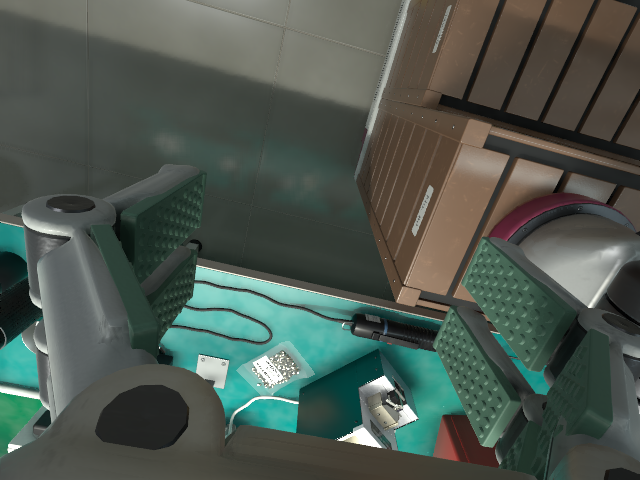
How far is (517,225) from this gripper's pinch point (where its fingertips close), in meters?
0.376

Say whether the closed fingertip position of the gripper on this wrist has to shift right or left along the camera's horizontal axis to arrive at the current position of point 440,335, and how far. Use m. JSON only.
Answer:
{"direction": "right", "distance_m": 0.044}

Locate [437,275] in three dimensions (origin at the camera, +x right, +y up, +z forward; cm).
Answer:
(16.2, -4.9, 49.5)

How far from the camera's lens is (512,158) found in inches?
17.30

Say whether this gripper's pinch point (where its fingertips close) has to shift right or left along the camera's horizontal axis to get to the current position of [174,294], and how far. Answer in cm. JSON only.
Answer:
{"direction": "left", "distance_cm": 5.2}

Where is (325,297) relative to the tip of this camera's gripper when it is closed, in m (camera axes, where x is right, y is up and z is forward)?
(0.005, -0.090, 0.507)

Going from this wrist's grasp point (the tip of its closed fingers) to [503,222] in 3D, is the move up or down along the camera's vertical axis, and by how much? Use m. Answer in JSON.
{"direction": "up", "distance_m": 0.034}

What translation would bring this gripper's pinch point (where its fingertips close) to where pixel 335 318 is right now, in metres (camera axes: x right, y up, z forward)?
(0.023, -0.126, 0.500)

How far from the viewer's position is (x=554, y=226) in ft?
1.314

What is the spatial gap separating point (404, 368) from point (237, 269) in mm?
374

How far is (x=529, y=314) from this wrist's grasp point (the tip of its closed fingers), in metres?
0.062

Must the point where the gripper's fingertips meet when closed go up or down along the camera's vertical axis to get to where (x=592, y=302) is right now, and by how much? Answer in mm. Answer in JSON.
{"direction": "down", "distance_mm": 49}

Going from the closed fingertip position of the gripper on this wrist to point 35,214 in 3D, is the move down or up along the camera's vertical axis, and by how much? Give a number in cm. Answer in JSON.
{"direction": "up", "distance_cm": 1.7}

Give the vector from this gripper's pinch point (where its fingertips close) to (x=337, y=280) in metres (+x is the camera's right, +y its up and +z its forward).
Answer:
(0.068, -0.155, 1.351)

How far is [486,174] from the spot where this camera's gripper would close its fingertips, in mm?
380

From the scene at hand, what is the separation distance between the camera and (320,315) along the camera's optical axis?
0.628 metres

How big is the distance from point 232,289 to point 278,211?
766mm

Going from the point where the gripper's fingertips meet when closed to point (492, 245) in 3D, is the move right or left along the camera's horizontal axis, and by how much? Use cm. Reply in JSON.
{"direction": "right", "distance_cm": 5.4}

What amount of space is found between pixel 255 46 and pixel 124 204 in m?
1.234

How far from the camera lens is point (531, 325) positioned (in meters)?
0.096
